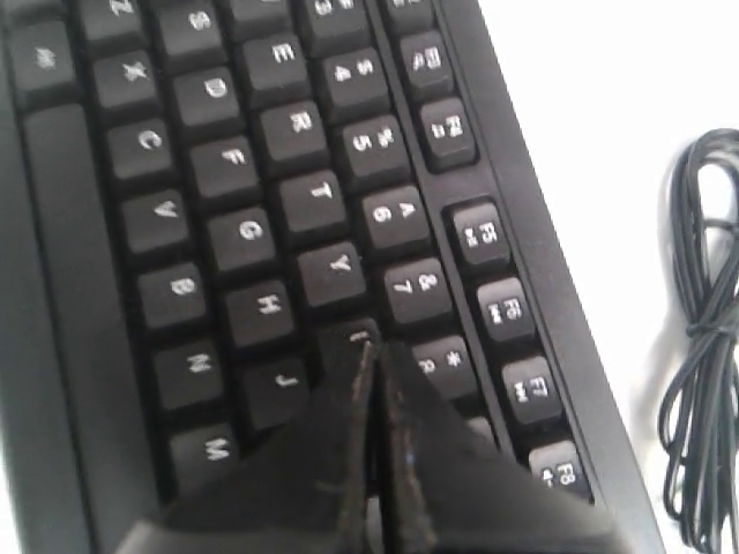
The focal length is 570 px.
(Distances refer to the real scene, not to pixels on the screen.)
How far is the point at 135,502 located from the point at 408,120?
111mm

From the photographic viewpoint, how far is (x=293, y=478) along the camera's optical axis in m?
0.067

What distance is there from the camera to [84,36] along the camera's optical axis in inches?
5.81

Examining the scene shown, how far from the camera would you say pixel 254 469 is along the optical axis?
7.0 cm

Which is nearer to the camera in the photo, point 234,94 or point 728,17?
point 234,94

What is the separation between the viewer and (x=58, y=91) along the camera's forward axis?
0.145 m

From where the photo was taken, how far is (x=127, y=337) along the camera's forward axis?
13.4 cm

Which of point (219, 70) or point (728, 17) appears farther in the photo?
point (728, 17)

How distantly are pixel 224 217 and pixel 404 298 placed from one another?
4.8 centimetres

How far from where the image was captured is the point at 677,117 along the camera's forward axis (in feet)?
0.574

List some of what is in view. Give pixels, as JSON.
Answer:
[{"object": "coiled cable", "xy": [706, 347]}]

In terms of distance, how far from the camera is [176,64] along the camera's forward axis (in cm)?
14.7

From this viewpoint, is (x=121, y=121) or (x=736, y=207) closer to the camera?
(x=121, y=121)

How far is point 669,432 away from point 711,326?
0.100ft

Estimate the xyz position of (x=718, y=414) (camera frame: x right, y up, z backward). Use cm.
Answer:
(9.0, -4.1, -14.7)

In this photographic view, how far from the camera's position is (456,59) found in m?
0.150

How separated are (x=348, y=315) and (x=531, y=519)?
0.087 m

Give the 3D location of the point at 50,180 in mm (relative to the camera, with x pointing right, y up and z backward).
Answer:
(-78, 18, -141)
